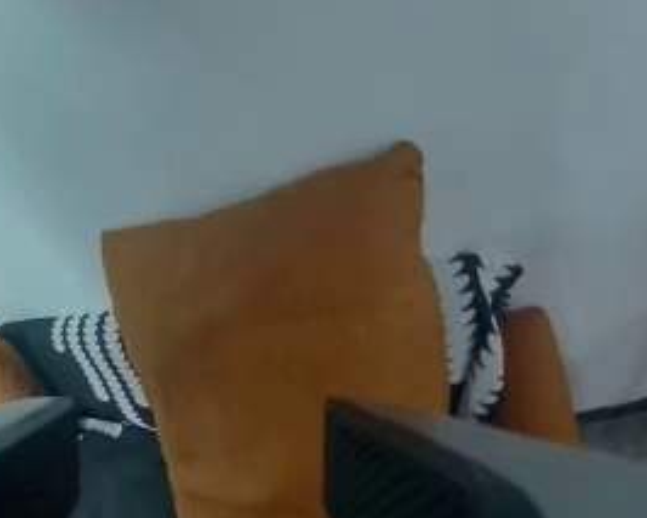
**How much further away from here is the point at column 502, row 297 than the point at column 492, row 329?**
About 58 mm.

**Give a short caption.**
A gripper reaches toward a rust-coloured cushion propped by a pale wall.

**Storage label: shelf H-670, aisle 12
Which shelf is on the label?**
H-670

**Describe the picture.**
A plain orange-brown cushion leans in front of black-and-white patterned fabric against a pale wall, with dark and grey gripper fingers in the foreground.

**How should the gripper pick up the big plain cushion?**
Pinch a top corner or edge gently and lift slowly, since it is soft and will deform.

**Let me know the depth of the point at column 490, row 161.**
About 313 mm.

